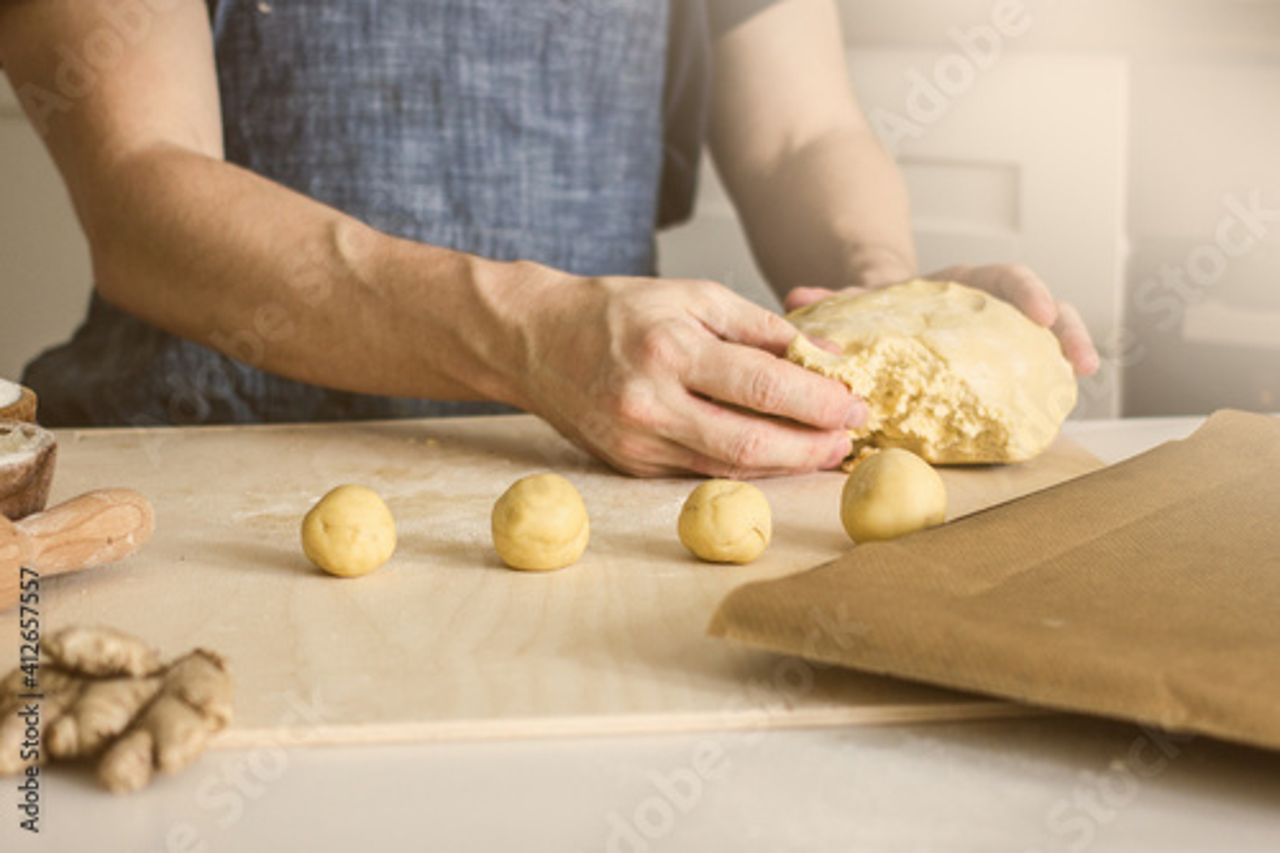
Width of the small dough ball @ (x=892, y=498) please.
0.05 metres.

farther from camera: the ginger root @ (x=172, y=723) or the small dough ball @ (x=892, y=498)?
The small dough ball.

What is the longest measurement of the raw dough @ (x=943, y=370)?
0.16 metres.

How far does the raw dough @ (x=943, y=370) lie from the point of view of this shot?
1.08 metres.

